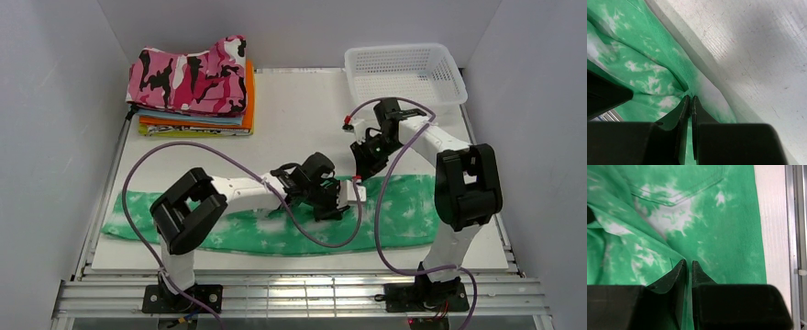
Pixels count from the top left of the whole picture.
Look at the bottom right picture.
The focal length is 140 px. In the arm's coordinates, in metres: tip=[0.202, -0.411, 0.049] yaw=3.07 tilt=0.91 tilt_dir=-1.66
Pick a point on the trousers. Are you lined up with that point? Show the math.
Trousers: at (731, 234)
Spot straight below the gripper: (689, 262)
Error right in the picture ≈ 0.054 m
Error up in the picture ≈ 0.036 m
Picture right, in the arm's axes = (cos(yaw), sin(yaw)) = (cos(3.07), sin(3.07)) = (-0.997, 0.072)
Picture up, in the arm's axes = (-sin(yaw), cos(yaw)) = (-0.072, -0.997)
Move = error right × picture right + error up × picture up = 0.054 × (-0.997, 0.072) + 0.036 × (-0.072, -0.997) = (-0.056, -0.032) m
Goal = tip + move = (0.202, -0.411) + (-0.056, -0.032) = (0.146, -0.443) m
Length of the move = √((-0.056)² + (-0.032)²) = 0.064 m
Lined up (within 0.02 m)? 0.064 ≥ 0.02, so no
